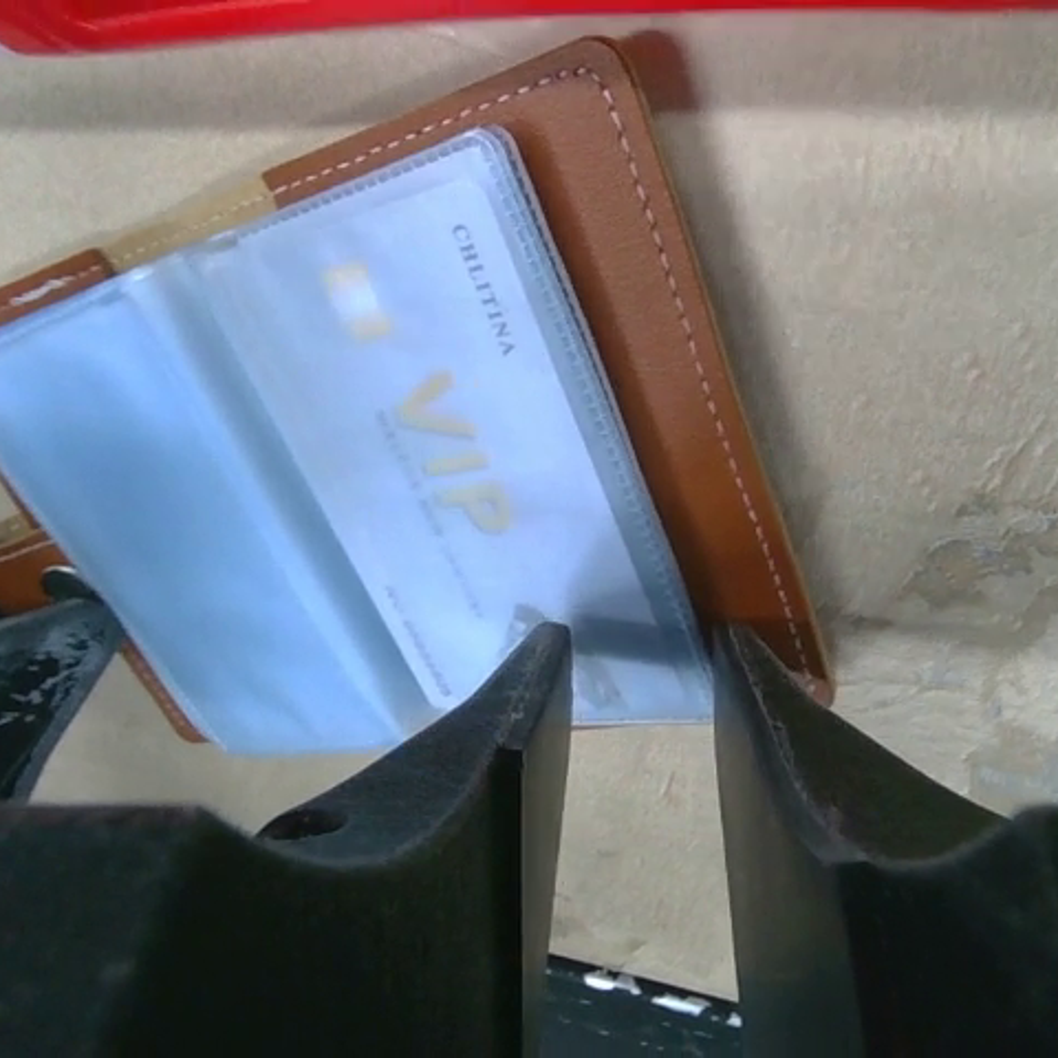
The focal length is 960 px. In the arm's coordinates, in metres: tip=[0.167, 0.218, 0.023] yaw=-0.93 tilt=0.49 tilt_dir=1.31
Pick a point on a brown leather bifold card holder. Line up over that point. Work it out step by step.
Brown leather bifold card holder: pixel (565, 104)
Where the gripper would land: (650, 625)
Offset right in the picture ≈ -0.011 m
Offset up in the picture ≈ 0.076 m
Picture right, in the arm's axes = (cos(yaw), sin(yaw)) = (cos(-0.93), sin(-0.93)) = (0.598, -0.802)
Picture up, in the arm's axes = (-sin(yaw), cos(yaw)) = (0.802, 0.598)
Move = offset right × picture right + offset up × picture up = -0.011 × (0.598, -0.802) + 0.076 × (0.802, 0.598) = (0.054, 0.054) m
New position = tip + move = (0.167, 0.218) + (0.054, 0.054) = (0.221, 0.272) m
Distance to move = √(0.054² + 0.054²) = 0.076 m
Lined up already (within 0.02 m)? 0.076 ≥ 0.02, so no
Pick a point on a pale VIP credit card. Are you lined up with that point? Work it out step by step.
Pale VIP credit card: pixel (395, 309)
Where the gripper would land: (650, 625)
Offset right in the picture ≈ -0.038 m
Offset up in the picture ≈ 0.048 m
Picture right, in the arm's axes = (cos(yaw), sin(yaw)) = (cos(-0.93), sin(-0.93)) = (0.598, -0.802)
Picture up, in the arm's axes = (-sin(yaw), cos(yaw)) = (0.802, 0.598)
Move = offset right × picture right + offset up × picture up = -0.038 × (0.598, -0.802) + 0.048 × (0.802, 0.598) = (0.016, 0.059) m
New position = tip + move = (0.167, 0.218) + (0.016, 0.059) = (0.183, 0.277) m
Distance to move = √(0.016² + 0.059²) = 0.061 m
Lined up (within 0.02 m)? 0.061 ≥ 0.02, so no
